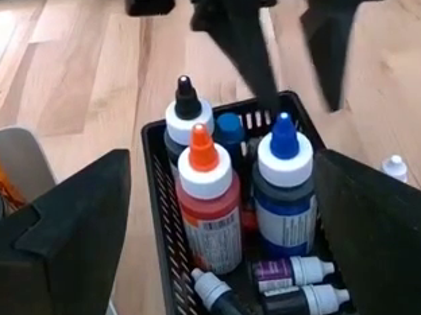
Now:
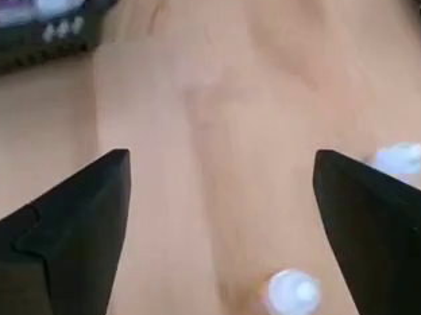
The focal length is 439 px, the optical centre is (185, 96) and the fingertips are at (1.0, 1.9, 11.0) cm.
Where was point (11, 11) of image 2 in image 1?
[274, 283]
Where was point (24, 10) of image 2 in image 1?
[287, 284]
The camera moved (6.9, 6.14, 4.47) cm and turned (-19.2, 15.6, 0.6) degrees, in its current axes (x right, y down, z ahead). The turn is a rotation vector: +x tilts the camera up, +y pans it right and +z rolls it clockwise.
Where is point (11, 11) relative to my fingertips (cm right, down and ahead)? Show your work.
Same point in image 1: (274, 283)
Lens distortion: small
Corrected for the turn = (274, 283) rotated by (19.2, -15.6, -0.6) degrees = (151, 123)
Disparity in x = 151 - 11 = 140 px
Pixels from centre = 151 - 185 = -34 px
Depth = (focal length * move right - pixels from centre * move ahead) / disparity = (439 * 6.9 - (-34) * 4.47) / 140 = (3029.1 - (-151.98)) / 140 = 3181.08 / 140 = 22.7 cm
Right of the camera = (x - centre x) * depth / focal length = (11 - 185) * 22.7 / 439 = -9.0 cm
Down from the camera = (y - centre y) * depth / focal length = (11 - 96) * 22.7 / 439 = -4.4 cm
From the fingertips = (right, down, depth) - fingertips = (-9.0, -4.4, 22.7) - (1.0, 1.9, 11.0) = (-10.0, -6.3, 11.7) cm
Between the fingers? no
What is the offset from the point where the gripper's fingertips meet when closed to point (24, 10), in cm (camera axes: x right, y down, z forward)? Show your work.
Same point in image 1: (287, 284)
Lens distortion: small
Corrected for the turn = (287, 284) rotated by (19.2, -15.6, -0.6) degrees = (163, 123)
Disparity in x = 163 - 24 = 139 px
Pixels from centre = 163 - 185 = -22 px
Depth = (focal length * move right - pixels from centre * move ahead) / disparity = (439 * 6.9 - (-22) * 4.47) / 139 = (3029.1 - (-98.34)) / 139 = 3127.44 / 139 = 22.5 cm
Right of the camera = (x - centre x) * depth / focal length = (24 - 185) * 22.5 / 439 = -8.3 cm
Down from the camera = (y - centre y) * depth / focal length = (10 - 96) * 22.5 / 439 = -4.4 cm
From the fingertips = (right, down, depth) - fingertips = (-8.3, -4.4, 22.5) - (1.0, 1.9, 11.0) = (-9.3, -6.3, 11.5) cm
Between the fingers? no
